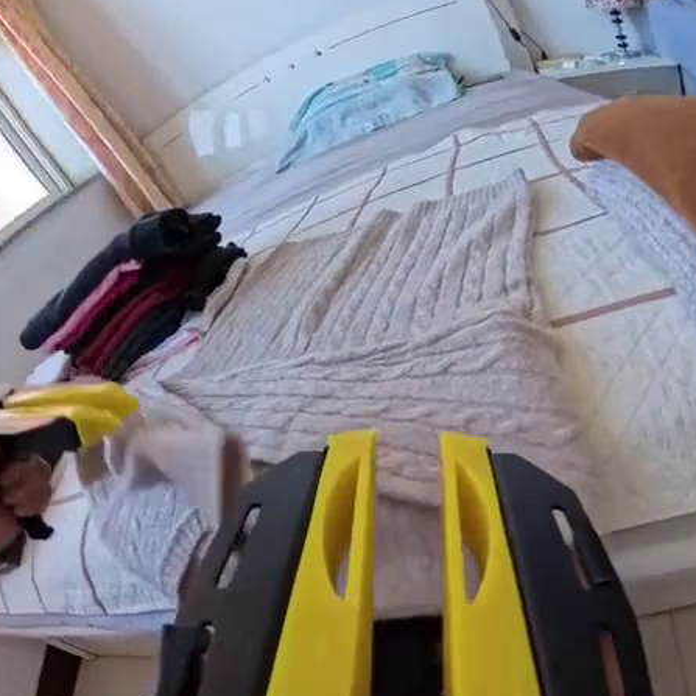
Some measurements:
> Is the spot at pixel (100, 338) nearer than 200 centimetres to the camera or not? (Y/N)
Y
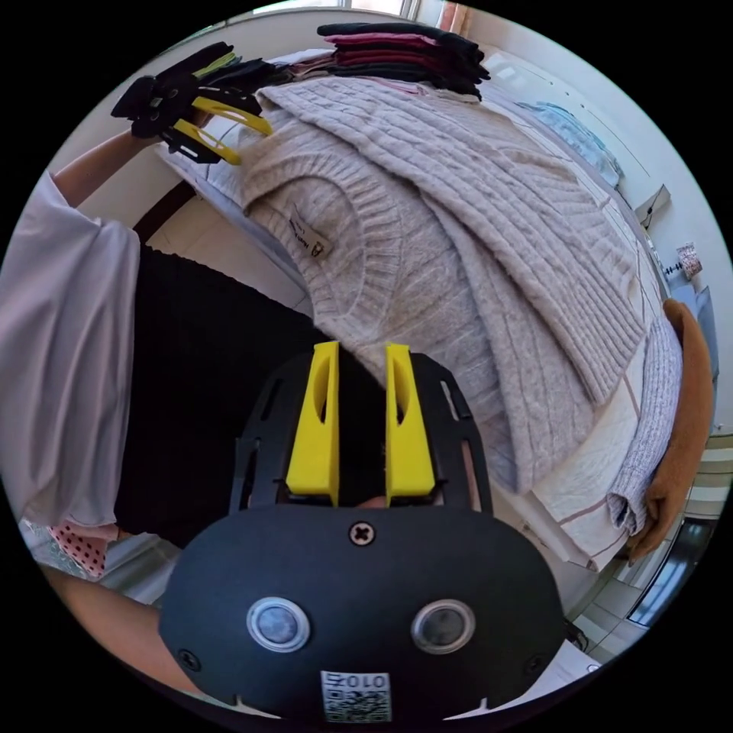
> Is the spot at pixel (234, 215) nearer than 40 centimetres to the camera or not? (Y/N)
Y
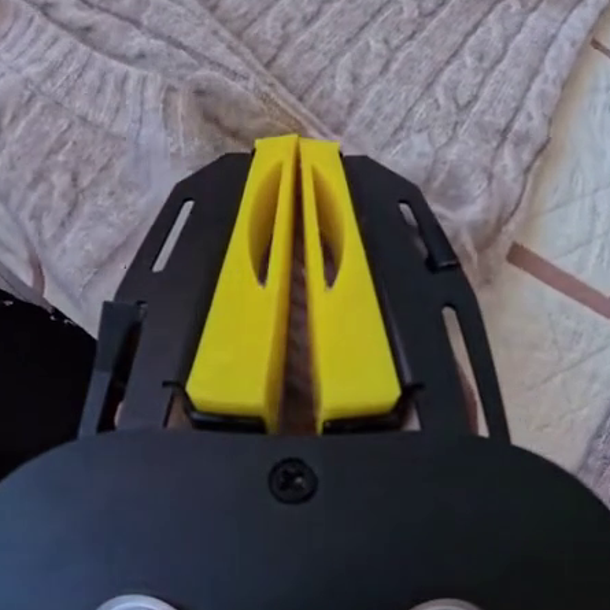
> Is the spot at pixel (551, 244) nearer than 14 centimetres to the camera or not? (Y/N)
N
